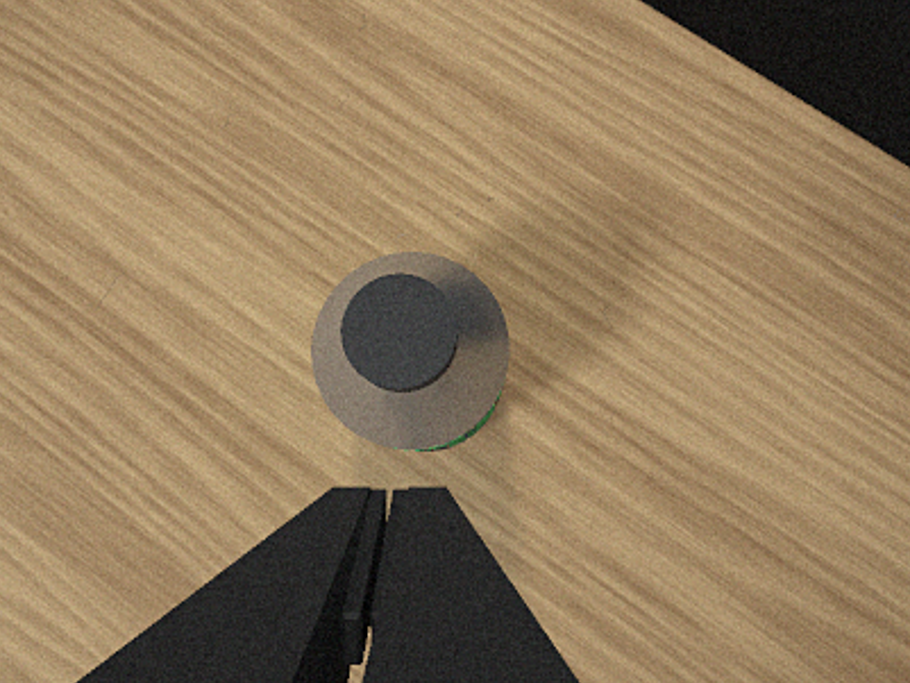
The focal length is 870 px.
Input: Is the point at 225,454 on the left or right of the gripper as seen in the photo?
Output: Compared with the jaws, the point at 225,454 is off to the left.
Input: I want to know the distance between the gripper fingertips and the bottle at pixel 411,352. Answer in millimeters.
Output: Right now, the bottle at pixel 411,352 is 104 millimeters from the gripper tips.
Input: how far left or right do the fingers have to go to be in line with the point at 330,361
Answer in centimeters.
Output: The side offset from the fingertips to the point at 330,361 works out to 2.8 centimeters left.
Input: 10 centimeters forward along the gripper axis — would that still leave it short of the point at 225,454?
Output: Yes.
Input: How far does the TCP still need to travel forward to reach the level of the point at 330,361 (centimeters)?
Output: Counting only the direction the gripper points, the point at 330,361 is ahead of the jaw tips by 13.0 centimeters.
